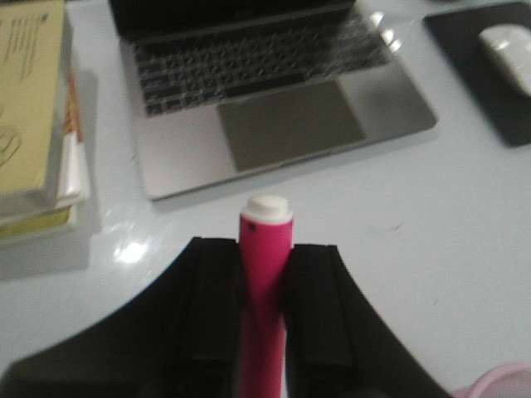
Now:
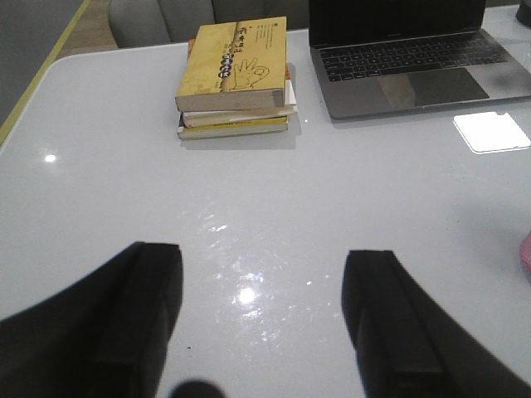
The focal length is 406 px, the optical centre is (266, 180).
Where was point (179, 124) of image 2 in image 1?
out of view
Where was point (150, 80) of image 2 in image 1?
out of view
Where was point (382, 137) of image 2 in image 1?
[224, 225]
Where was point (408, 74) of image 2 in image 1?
[261, 96]
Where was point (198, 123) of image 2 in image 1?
out of view
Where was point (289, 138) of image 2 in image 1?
[78, 244]
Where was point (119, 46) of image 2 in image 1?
out of view
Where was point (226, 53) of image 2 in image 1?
out of view
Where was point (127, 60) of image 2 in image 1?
out of view
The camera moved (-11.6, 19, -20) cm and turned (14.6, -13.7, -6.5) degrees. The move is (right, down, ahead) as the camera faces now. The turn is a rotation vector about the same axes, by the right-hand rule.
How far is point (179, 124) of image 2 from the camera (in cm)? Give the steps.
Same point in image 1: out of view, so can't triangulate
Estimated depth ≈ 57.7 cm
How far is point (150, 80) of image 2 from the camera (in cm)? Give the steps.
Same point in image 1: out of view, so can't triangulate
Estimated depth ≈ 70.3 cm
